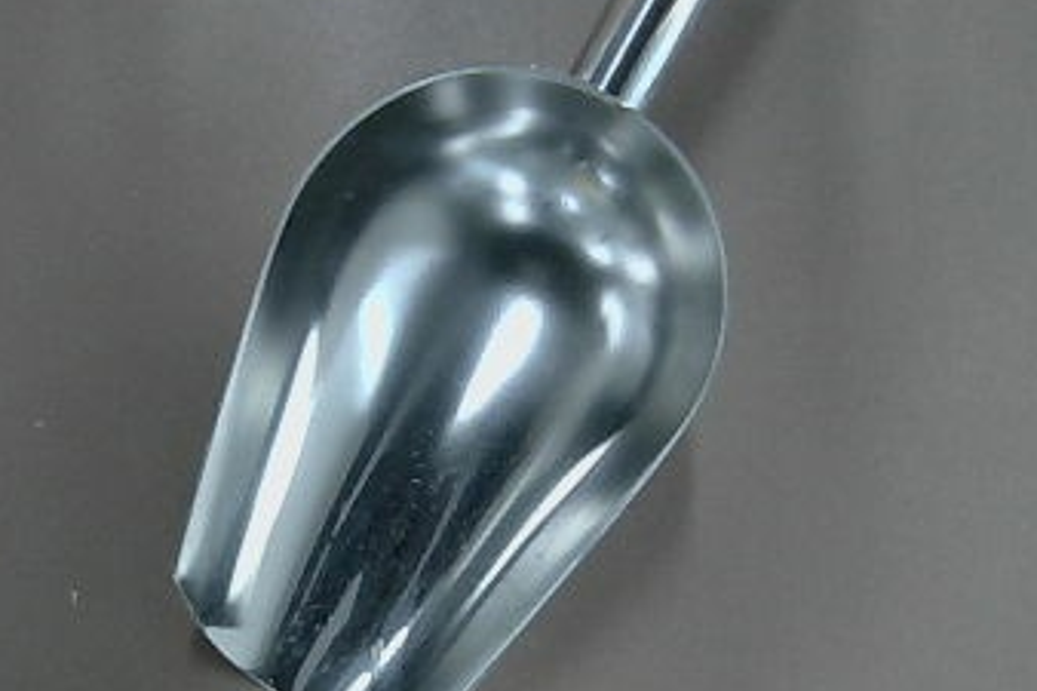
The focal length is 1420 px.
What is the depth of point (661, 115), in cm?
33.9
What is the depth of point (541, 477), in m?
0.309
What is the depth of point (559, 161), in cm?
30.2
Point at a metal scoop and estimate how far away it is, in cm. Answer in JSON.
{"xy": [477, 351], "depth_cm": 31.3}
